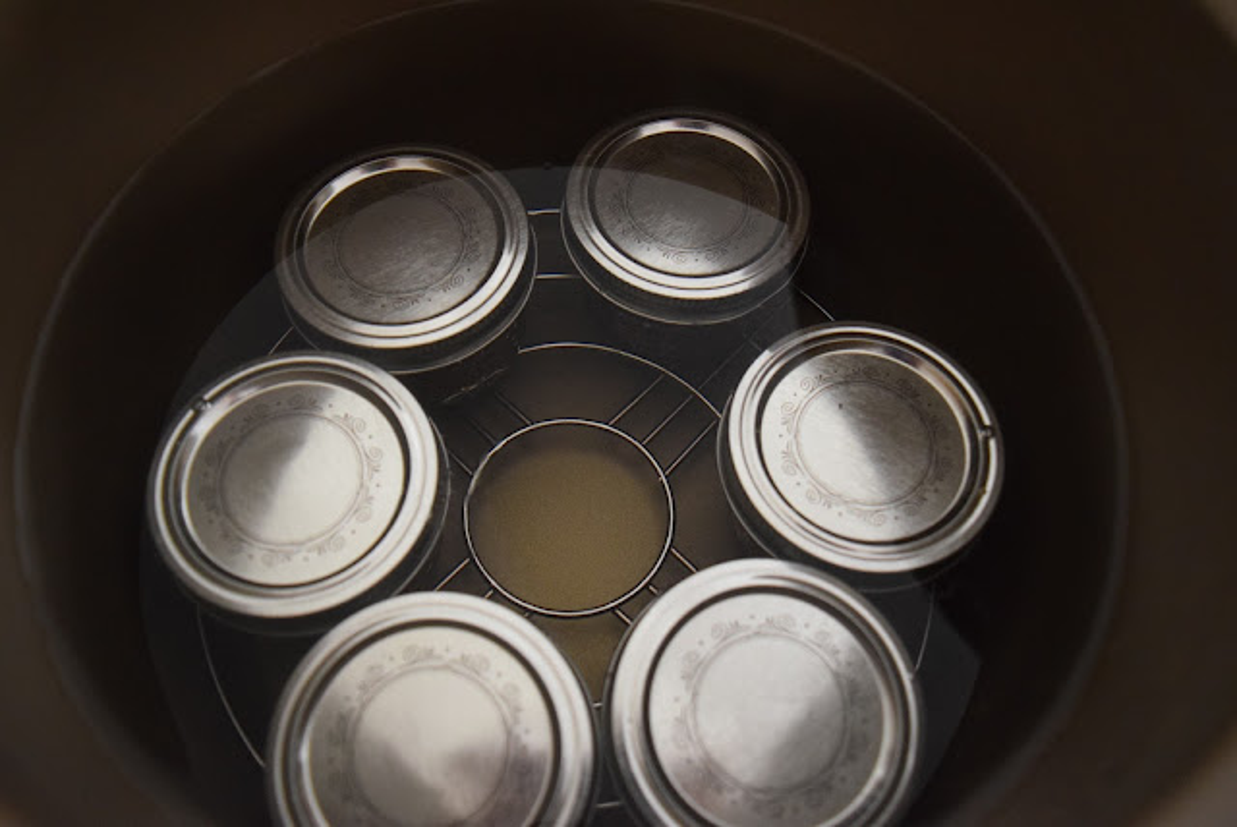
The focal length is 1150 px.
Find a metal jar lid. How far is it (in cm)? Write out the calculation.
Position in the image: (296, 485)
Edges: (153, 532), (439, 443)
Size in the image = √((439 − 153)² + (532 − 443)²) = 300 px
Physical size ≈ 7.1 cm
Distance from the camera = focal length × physical size / size in the image = 1150 × 7.1 / 300 = 27.2 cm
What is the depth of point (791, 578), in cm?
26.7
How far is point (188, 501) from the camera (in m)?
0.27
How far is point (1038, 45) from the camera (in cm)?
27.3
